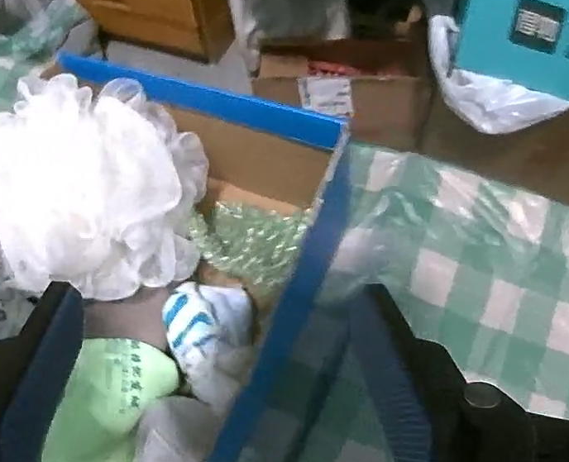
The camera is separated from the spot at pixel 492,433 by 7.3 cm.
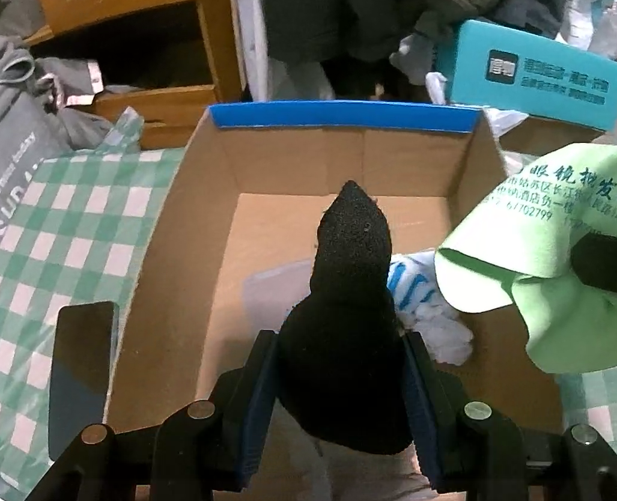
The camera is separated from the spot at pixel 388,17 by 47.9 cm.
